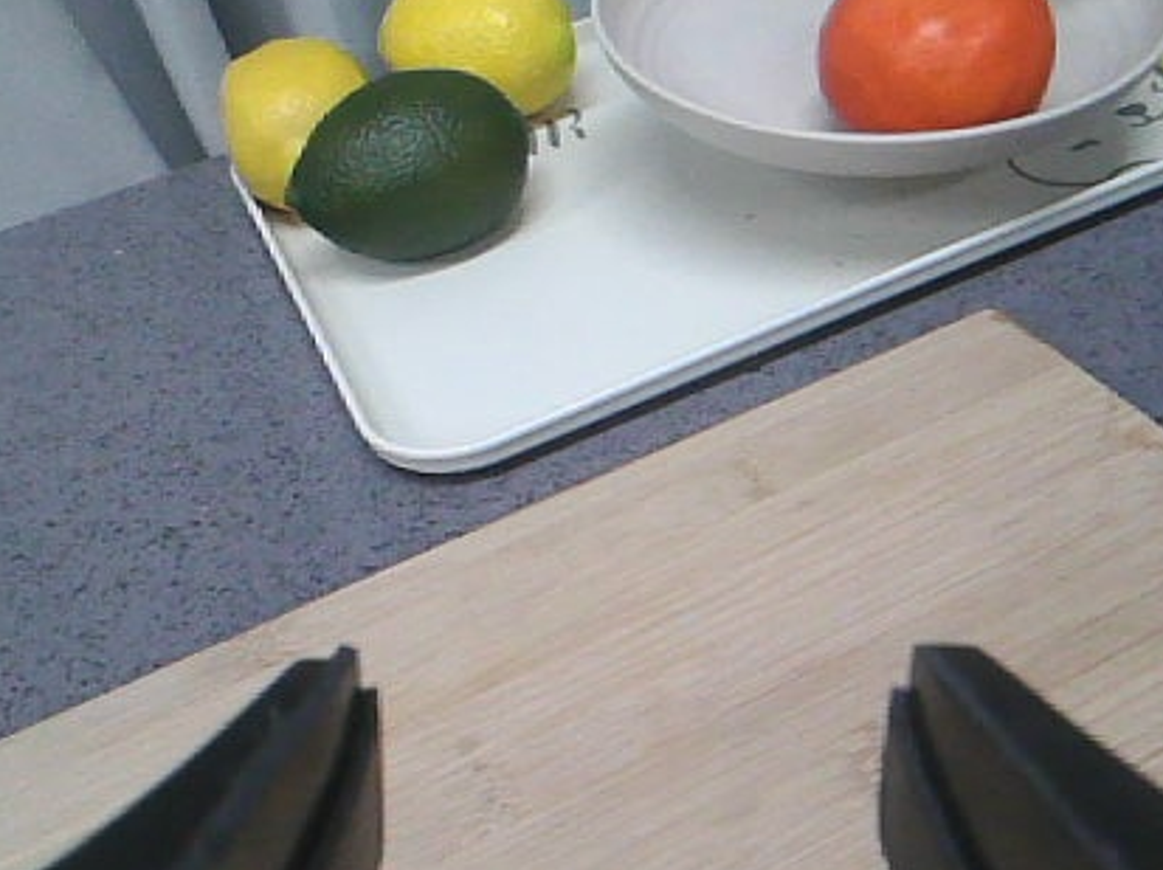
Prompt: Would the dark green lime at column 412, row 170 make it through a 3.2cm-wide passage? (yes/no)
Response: No.

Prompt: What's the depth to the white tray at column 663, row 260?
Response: 48.1cm.

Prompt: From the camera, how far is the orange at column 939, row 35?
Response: 42.6cm.

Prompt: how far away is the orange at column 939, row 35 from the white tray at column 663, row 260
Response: 11.8cm.

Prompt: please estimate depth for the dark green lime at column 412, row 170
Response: 46.5cm.

